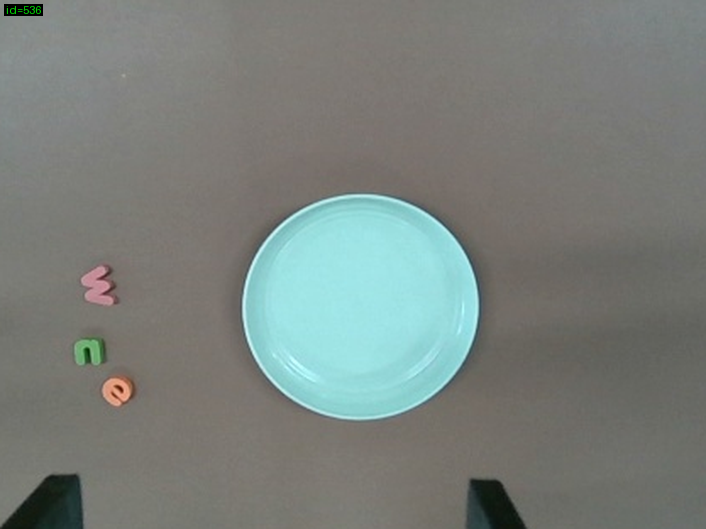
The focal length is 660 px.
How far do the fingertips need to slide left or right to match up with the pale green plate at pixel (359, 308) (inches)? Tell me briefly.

Just about 1.8 inches right.

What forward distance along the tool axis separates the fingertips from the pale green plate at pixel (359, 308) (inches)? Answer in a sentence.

It's 16.0 inches.

